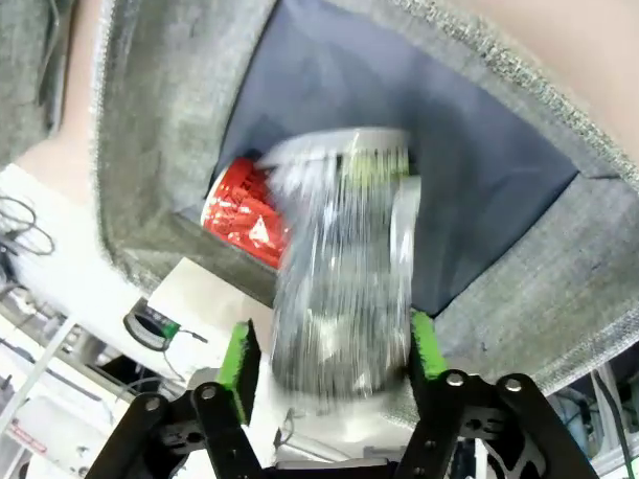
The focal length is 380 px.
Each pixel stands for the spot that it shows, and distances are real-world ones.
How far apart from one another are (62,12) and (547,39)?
31.1 centimetres

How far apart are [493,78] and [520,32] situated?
3.7cm

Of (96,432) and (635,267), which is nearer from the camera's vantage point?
(635,267)

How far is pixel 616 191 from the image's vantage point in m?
0.170

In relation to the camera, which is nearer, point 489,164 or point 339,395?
point 339,395

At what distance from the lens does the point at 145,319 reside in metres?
0.503

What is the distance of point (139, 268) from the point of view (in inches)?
9.29

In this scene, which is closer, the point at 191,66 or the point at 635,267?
the point at 635,267

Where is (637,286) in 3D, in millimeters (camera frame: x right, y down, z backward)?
(163, 23, -147)

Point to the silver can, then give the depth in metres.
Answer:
[346,266], 0.140 metres

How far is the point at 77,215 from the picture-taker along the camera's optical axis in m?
0.539

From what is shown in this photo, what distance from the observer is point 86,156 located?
285mm

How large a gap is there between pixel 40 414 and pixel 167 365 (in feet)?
1.755

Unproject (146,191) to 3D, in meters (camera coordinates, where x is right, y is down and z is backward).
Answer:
(-0.120, -0.034, -0.248)

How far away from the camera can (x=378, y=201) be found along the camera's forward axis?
148mm

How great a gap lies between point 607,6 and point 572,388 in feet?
5.069

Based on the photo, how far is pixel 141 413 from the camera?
0.310ft

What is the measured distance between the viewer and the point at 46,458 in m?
0.705
